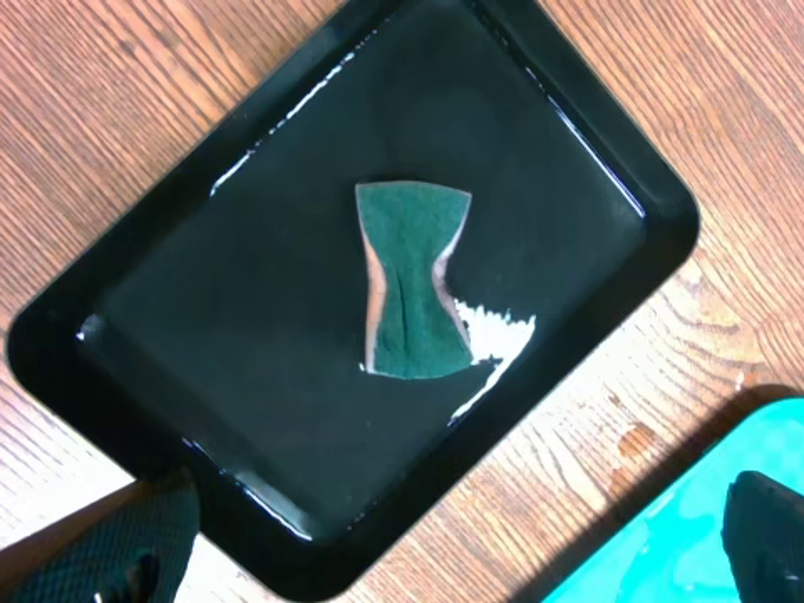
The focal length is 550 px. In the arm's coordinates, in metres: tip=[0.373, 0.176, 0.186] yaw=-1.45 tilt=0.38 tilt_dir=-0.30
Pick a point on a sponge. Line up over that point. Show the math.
Sponge: at (412, 211)
Spot straight below the gripper: (402, 335)
Error right in the image ≈ 0.005 m
Error up in the image ≈ 0.058 m
Image right, in the arm's axes = (cos(yaw), sin(yaw)) = (cos(-1.45), sin(-1.45)) = (0.121, -0.993)
Image up, in the arm's axes = (-sin(yaw), cos(yaw)) = (0.993, 0.121)
Move = error right × image right + error up × image up = 0.005 × (0.121, -0.993) + 0.058 × (0.993, 0.121) = (0.058, 0.002) m
Goal = tip + move = (0.373, 0.176) + (0.058, 0.002) = (0.431, 0.178) m
Length of the move = √(0.058² + 0.002²) = 0.058 m
Lined up already (within 0.02 m)? 0.058 ≥ 0.02, so no
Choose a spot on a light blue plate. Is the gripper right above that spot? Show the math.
Light blue plate: at (662, 563)
Spot straight below the gripper: (402, 335)
Error right in the image ≈ 0.155 m
Error up in the image ≈ -0.145 m
Image right, in the arm's axes = (cos(yaw), sin(yaw)) = (cos(-1.45), sin(-1.45)) = (0.121, -0.993)
Image up, in the arm's axes = (-sin(yaw), cos(yaw)) = (0.993, 0.121)
Move = error right × image right + error up × image up = 0.155 × (0.121, -0.993) + (-0.145) × (0.993, 0.121) = (-0.125, -0.171) m
Goal = tip + move = (0.373, 0.176) + (-0.125, -0.171) = (0.248, 0.005) m
Length of the move = √((-0.125)² + (-0.171)²) = 0.212 m
Lined up (within 0.02 m)? 0.212 ≥ 0.02, so no
